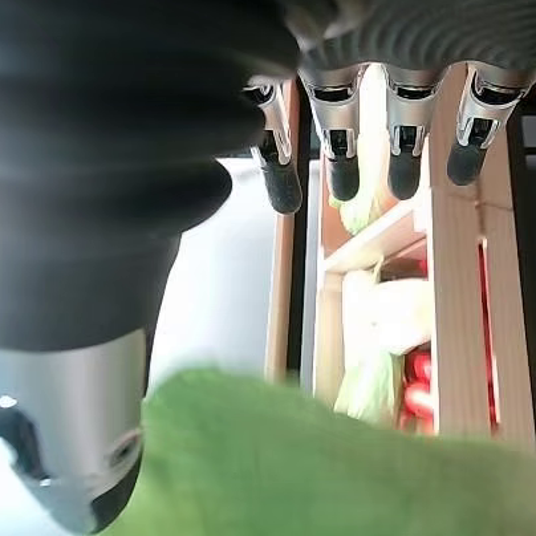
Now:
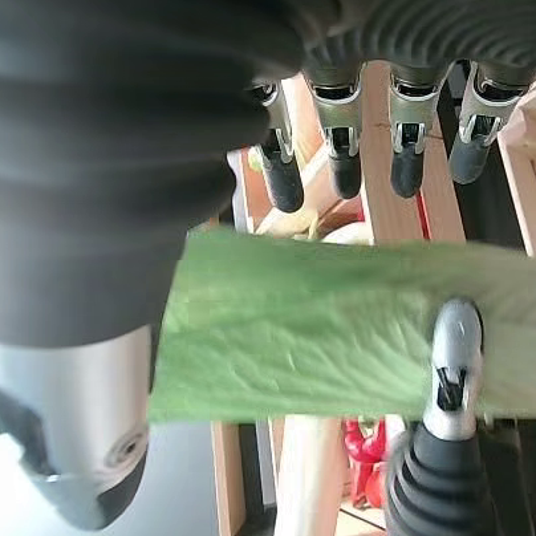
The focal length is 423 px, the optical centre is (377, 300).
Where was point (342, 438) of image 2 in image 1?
hidden
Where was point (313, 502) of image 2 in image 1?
hidden
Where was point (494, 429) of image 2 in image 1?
hidden
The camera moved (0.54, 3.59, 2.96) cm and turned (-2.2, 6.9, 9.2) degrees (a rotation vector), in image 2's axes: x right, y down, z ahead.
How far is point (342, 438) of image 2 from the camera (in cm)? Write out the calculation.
In image 1: hidden, so can't triangulate
Depth ≈ 52.6 cm
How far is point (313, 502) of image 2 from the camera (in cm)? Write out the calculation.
In image 1: hidden, so can't triangulate
Depth ≈ 49.6 cm
